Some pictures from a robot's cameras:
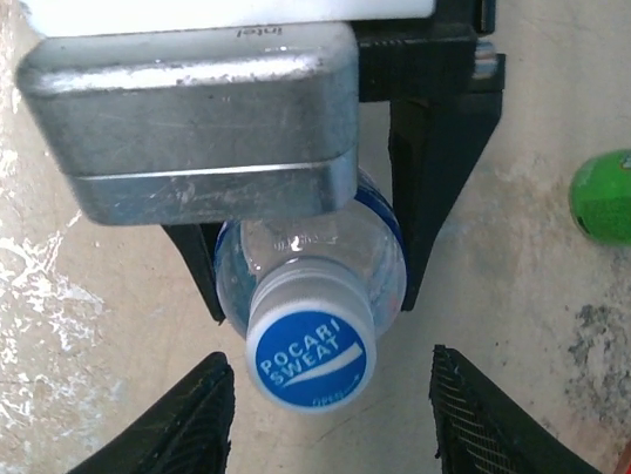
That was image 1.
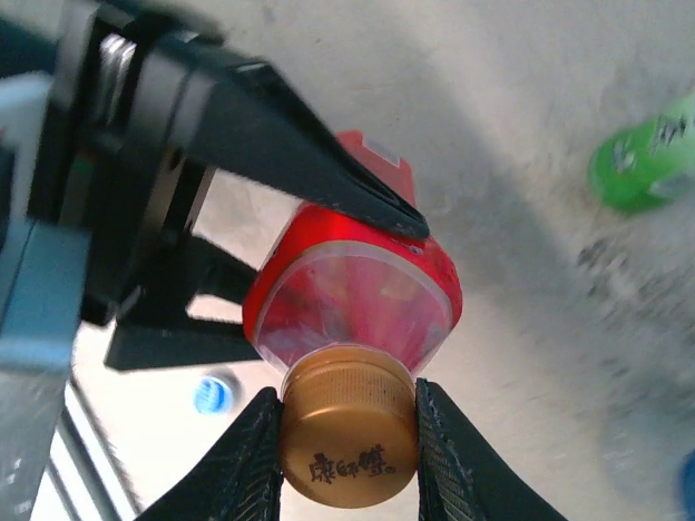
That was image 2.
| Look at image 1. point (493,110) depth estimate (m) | 0.114 |
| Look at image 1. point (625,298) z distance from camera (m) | 0.342 |
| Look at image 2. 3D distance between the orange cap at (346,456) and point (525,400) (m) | 0.287 |
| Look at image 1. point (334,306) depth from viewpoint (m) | 0.097 |
